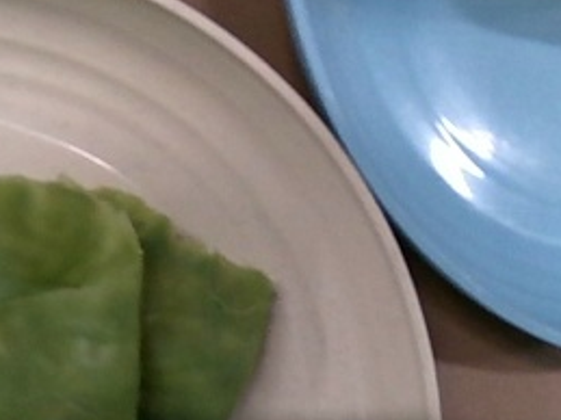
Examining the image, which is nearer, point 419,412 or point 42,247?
point 42,247

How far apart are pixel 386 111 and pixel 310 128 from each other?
38mm

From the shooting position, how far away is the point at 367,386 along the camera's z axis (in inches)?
7.17

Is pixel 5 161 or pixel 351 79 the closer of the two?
pixel 5 161

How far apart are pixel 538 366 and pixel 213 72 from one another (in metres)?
0.115

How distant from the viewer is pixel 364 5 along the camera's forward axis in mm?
205

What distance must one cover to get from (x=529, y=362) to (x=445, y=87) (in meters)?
0.072

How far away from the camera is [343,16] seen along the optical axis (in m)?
0.200

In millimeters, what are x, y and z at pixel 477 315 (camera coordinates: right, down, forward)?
(48, 26, 213)

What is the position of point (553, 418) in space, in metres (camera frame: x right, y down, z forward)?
(0.068, 0.053, 0.220)

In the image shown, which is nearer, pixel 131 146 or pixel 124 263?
pixel 124 263

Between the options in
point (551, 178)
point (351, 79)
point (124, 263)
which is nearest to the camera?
point (124, 263)

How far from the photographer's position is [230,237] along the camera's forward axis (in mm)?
179

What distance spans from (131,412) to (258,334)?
3.4cm

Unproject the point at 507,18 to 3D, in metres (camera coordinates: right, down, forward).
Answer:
(0.057, -0.048, 0.223)

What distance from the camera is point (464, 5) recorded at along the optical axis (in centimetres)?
21.8

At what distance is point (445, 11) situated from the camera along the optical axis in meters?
0.215

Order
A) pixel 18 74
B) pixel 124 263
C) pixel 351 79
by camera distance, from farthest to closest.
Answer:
pixel 351 79, pixel 18 74, pixel 124 263

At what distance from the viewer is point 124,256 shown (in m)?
0.143

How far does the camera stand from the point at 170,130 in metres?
0.174

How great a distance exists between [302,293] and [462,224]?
0.152ft

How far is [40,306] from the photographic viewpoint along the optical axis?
142mm

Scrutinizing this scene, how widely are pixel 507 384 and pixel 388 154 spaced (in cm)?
6.7
